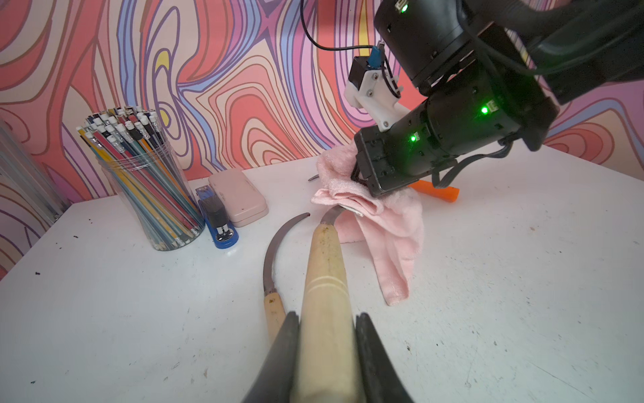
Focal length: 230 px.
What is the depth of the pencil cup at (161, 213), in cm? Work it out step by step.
True size ≈ 14.5 cm
Opposite edges: (135, 155), (178, 248)
Size in pixels = sqrt((178 - 135)^2 + (248 - 155)^2) = 102 px
Distance = focal length * true size / size in pixels = 230 * 14.5 / 102 = 32.7 cm
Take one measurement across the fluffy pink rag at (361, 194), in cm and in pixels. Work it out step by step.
True size ≈ 18.7 cm
Opposite edges: (327, 150), (413, 263)
Size in pixels = sqrt((413 - 327)^2 + (263 - 150)^2) = 142 px
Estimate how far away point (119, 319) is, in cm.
27.7
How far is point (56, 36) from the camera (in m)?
0.39
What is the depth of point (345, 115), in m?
0.61
